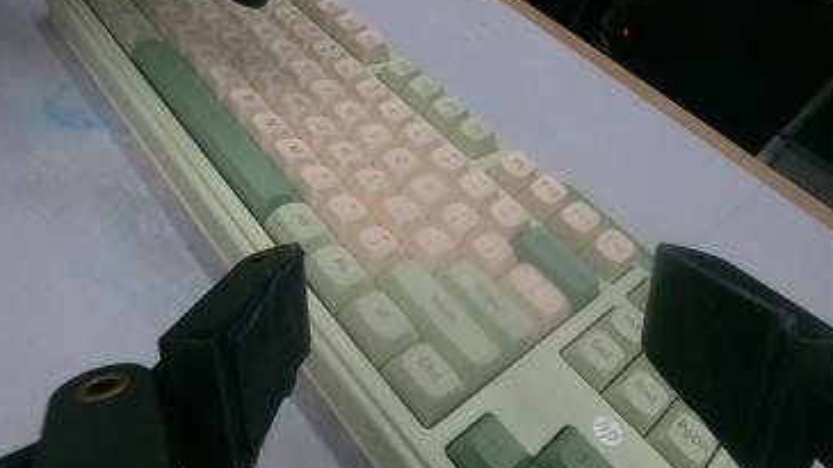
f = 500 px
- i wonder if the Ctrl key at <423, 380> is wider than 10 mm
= yes
